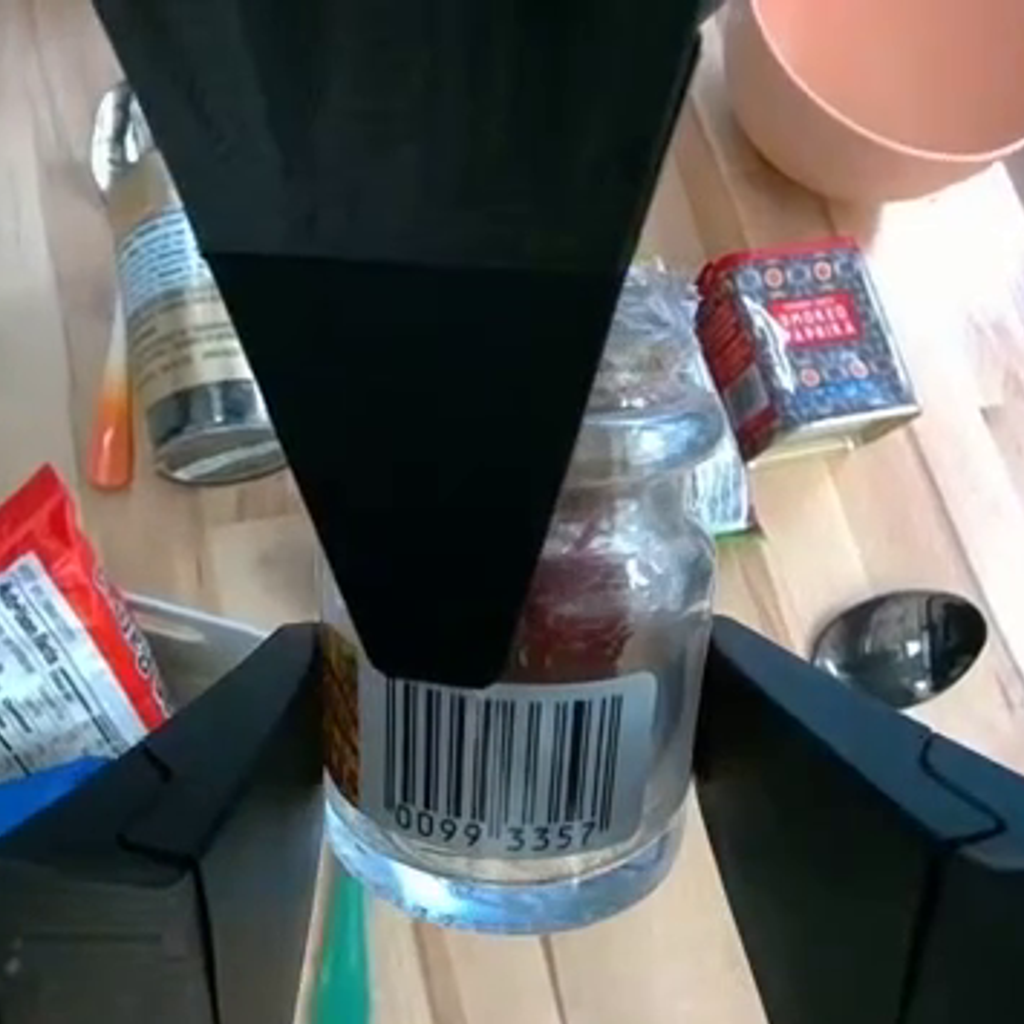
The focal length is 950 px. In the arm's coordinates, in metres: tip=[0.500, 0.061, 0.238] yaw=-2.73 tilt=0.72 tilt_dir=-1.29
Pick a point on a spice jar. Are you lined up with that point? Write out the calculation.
Spice jar: pixel (506, 788)
Spot straight below the gripper: (523, 675)
Gap right in the picture ≈ -0.006 m
Gap up in the picture ≈ -0.014 m
Picture right, in the arm's axes = (cos(yaw), sin(yaw)) = (cos(-2.73), sin(-2.73)) = (-0.916, -0.400)
Picture up, in the arm's axes = (-sin(yaw), cos(yaw)) = (0.400, -0.916)
Move = gap right × picture right + gap up × picture up = -0.006 × (-0.916, -0.400) + (-0.014) × (0.400, -0.916) = (0.000, 0.015) m
Target = tip + move = (0.500, 0.061) + (0.000, 0.015) = (0.500, 0.076) m
Distance to move = √(0.000² + 0.015²) = 0.015 m
Lined up (within 0.02 m)? 0.015 < 0.02, so yes
